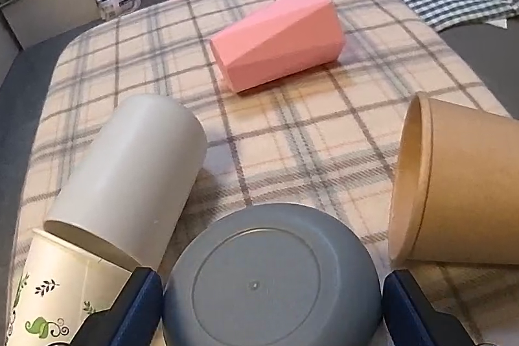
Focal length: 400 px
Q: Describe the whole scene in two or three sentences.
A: Several cups and similar containers lie on a cream plaid cloth, including a pink faceted one, a plain whitish one, a brown one and one with a green leafy pattern. A round grey container with its base facing the camera is between the dark gripper fingers at the bottom.
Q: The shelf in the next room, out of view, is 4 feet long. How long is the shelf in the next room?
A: 4 feet
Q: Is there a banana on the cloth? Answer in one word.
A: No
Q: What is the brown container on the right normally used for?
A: Holding drinks or food
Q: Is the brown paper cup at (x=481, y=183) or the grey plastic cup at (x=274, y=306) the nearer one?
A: the grey plastic cup
